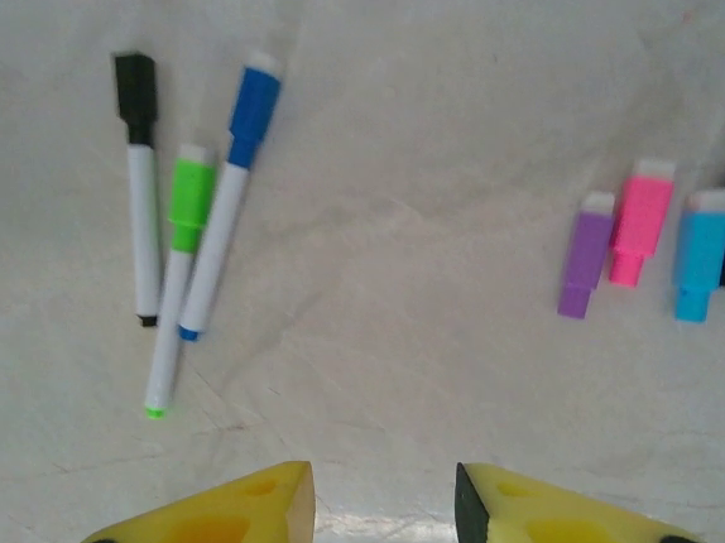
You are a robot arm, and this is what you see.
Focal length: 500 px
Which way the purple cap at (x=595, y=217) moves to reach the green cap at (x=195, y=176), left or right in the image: left.
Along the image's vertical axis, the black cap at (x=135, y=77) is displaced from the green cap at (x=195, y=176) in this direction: up.
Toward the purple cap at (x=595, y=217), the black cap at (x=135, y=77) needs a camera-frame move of 16.4 cm right, 6.0 cm down and 3.2 cm back.
